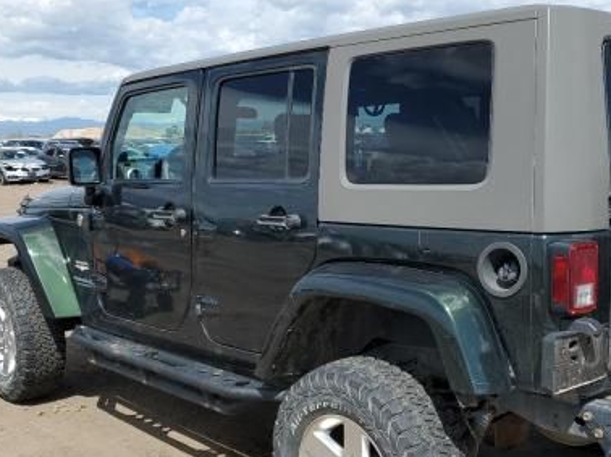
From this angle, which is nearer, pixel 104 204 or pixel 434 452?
pixel 434 452

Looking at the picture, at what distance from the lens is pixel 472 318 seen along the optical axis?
2667 millimetres

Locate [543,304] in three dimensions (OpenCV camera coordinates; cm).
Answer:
(77, 24, 255)

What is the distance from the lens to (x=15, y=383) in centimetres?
530

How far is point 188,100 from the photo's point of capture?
412 centimetres

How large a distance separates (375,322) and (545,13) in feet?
4.44

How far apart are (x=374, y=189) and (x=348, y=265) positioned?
1.03 ft

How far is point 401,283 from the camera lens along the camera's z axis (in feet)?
9.33

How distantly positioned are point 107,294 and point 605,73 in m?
3.11

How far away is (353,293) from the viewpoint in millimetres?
2946

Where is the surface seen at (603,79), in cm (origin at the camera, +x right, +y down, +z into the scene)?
(101, -51, 271)

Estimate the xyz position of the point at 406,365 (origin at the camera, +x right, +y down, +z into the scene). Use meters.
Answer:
(0.40, 0.54, 3.16)

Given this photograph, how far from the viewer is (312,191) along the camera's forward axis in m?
3.35

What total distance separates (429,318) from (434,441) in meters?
0.44

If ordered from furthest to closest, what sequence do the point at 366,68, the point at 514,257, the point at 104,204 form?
1. the point at 104,204
2. the point at 366,68
3. the point at 514,257

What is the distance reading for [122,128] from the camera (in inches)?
186

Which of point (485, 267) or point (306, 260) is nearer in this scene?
point (485, 267)

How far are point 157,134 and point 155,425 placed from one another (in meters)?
1.80

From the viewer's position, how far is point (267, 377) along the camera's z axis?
11.4 ft

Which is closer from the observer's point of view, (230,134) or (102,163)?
(230,134)

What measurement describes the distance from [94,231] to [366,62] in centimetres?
228

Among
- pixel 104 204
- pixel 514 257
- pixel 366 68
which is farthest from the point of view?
pixel 104 204

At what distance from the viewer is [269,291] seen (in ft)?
11.7
